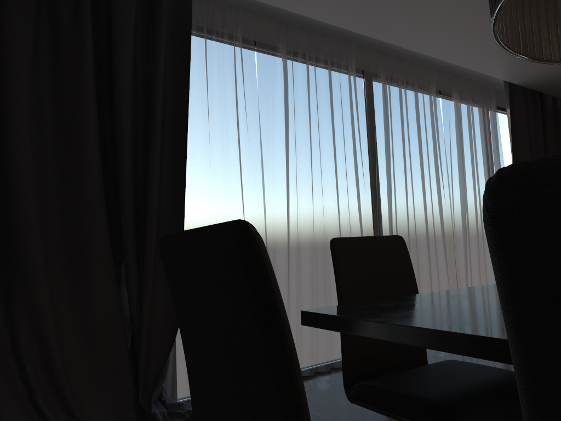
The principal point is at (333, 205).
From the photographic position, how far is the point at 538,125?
215 inches

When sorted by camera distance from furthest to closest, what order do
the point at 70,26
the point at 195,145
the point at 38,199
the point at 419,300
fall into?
the point at 195,145
the point at 70,26
the point at 38,199
the point at 419,300

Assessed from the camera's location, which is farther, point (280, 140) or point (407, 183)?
point (407, 183)

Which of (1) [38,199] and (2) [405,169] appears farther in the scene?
(2) [405,169]

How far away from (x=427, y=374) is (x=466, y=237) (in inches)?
136

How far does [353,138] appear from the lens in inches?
158

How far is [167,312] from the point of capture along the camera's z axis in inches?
110

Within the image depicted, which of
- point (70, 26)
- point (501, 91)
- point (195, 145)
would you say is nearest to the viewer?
point (70, 26)

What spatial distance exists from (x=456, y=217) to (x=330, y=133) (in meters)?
1.81

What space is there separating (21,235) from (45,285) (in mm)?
265

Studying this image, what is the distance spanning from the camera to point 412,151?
15.1 feet

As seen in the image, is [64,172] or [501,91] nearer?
[64,172]

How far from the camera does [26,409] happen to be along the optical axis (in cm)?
223

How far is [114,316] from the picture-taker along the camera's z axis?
260 cm

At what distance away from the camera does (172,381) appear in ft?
9.55

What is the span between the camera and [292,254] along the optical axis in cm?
357

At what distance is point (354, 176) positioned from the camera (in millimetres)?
4001

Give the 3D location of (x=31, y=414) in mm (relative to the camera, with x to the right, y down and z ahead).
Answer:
(-1404, 971, 2239)

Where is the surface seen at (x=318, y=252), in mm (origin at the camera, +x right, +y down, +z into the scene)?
(-120, 365, 3722)

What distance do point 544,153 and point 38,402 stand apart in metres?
5.30

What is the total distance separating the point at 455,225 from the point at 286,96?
91.0 inches

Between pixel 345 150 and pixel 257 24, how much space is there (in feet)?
3.92

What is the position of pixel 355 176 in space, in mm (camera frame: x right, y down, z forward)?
(181, -244, 3996)
